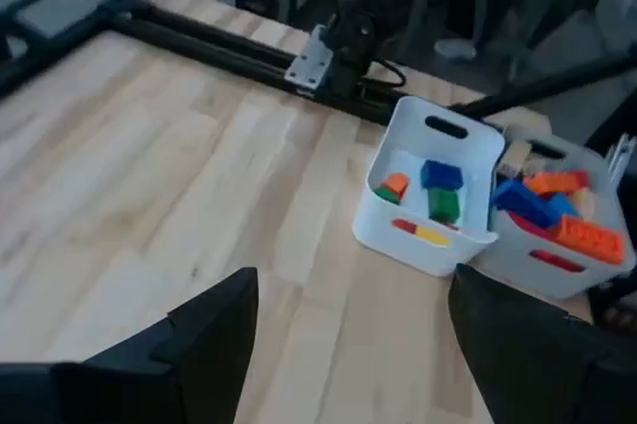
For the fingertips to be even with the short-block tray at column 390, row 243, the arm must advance 11 in.
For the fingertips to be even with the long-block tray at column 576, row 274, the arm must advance 10 in.
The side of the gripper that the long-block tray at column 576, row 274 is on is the right.
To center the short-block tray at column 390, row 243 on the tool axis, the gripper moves 3 in to the right and 4 in down.
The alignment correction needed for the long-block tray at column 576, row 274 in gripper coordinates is 10 in to the right and 5 in down.
